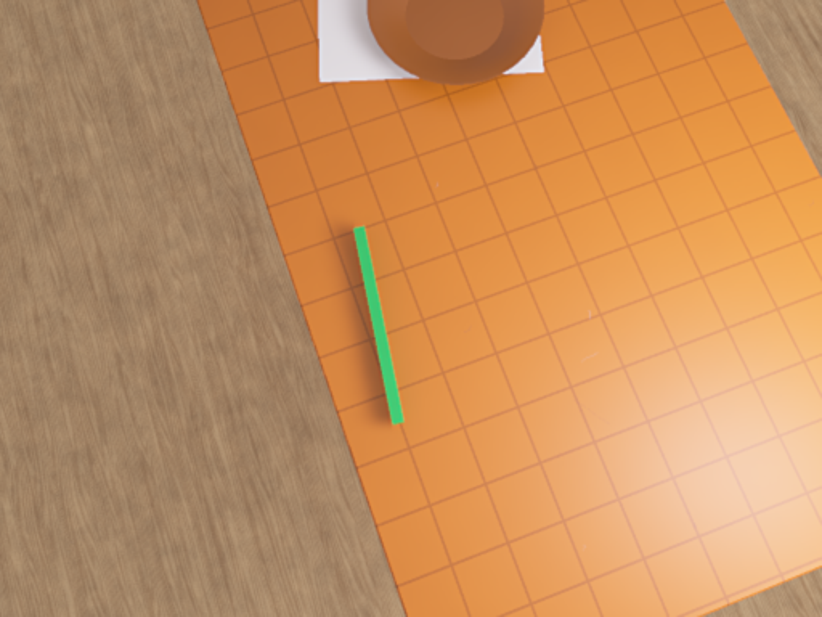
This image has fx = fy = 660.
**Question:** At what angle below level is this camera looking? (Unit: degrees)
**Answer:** 77

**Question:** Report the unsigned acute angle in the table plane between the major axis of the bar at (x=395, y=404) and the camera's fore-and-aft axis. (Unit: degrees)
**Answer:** 11

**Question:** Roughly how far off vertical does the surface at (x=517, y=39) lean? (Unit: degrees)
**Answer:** 66

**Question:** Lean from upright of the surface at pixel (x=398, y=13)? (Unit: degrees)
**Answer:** 67

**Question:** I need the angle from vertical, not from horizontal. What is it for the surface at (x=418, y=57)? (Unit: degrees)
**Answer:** 66

